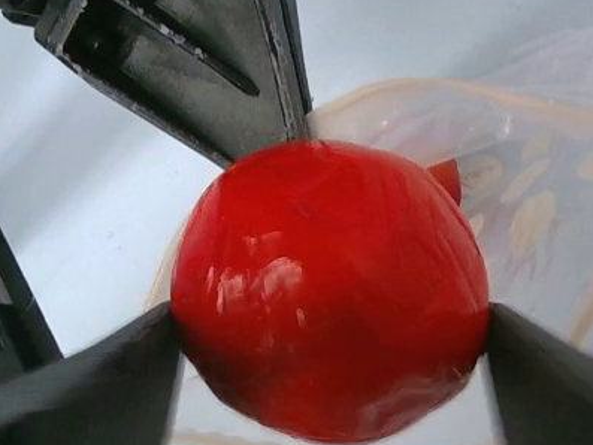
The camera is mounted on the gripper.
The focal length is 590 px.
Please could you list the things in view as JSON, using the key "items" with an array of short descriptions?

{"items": ["glossy red round object", "black gripper parts", "translucent sheet or bag", "small red item partly hidden behind the round object", "pale surface"]}

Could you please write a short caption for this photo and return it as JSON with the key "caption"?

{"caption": "A glossy red round object close to the camera, in front of a translucent sheet or bag on a pale surface"}

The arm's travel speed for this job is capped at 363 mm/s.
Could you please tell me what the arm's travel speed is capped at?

363 mm/s

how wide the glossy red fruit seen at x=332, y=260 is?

2.8 inches

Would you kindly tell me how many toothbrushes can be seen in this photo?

There are no toothbrushes in view.

